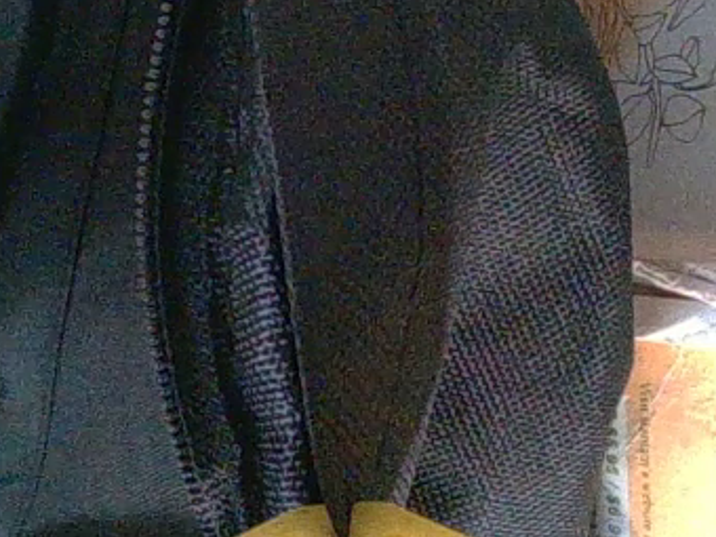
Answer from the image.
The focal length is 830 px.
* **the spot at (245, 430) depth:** 10.2 cm
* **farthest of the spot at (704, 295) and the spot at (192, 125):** The spot at (704, 295)
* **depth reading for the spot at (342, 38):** 9.7 cm
